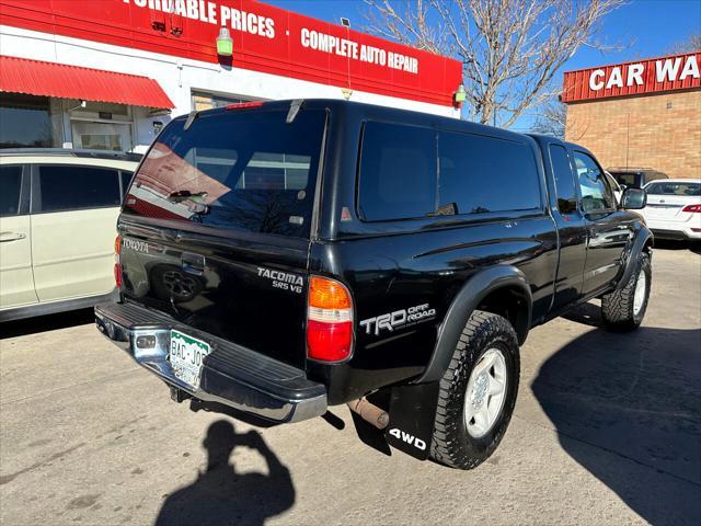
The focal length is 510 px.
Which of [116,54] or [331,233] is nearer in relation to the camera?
[331,233]

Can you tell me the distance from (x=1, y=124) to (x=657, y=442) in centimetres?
1016

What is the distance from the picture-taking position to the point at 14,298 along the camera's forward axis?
4.67m

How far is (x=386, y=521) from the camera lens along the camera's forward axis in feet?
8.14

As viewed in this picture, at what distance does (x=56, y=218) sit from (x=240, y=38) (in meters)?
7.27

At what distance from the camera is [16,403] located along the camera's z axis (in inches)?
146

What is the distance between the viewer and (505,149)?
342 centimetres

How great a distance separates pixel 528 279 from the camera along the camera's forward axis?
3.36 meters

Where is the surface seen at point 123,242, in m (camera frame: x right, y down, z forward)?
(-1.43, -0.13, 3.19)

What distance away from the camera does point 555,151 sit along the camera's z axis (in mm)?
4070

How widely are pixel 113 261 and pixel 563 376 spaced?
441 centimetres

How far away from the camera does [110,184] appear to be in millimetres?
5336

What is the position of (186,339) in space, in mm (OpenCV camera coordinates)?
(-842, 391, 2607)

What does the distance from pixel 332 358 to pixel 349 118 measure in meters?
1.07

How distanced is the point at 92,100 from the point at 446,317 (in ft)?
25.2

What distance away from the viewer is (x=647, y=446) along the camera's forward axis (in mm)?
3168

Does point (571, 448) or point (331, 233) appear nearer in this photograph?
point (331, 233)

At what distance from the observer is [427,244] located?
2.51m

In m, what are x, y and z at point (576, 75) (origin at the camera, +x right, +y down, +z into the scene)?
(10.37, -8.61, 23.25)

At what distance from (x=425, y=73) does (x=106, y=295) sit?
12.4 metres

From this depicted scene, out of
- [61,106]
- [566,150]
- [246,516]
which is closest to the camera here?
[246,516]

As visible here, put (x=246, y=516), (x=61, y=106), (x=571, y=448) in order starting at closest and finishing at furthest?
(x=246, y=516) → (x=571, y=448) → (x=61, y=106)

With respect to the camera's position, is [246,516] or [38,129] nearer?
[246,516]
